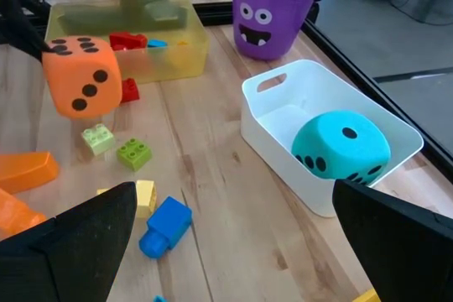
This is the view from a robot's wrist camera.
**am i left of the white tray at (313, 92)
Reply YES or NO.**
YES

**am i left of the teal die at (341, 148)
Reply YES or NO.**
YES

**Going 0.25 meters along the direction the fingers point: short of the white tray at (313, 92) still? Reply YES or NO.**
YES

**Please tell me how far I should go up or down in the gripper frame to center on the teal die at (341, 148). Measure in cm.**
down by 4.4 centimeters

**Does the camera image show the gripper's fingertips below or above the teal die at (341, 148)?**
below

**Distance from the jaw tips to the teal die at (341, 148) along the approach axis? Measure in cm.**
about 17.4 centimeters

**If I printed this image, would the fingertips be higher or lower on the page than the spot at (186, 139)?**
lower

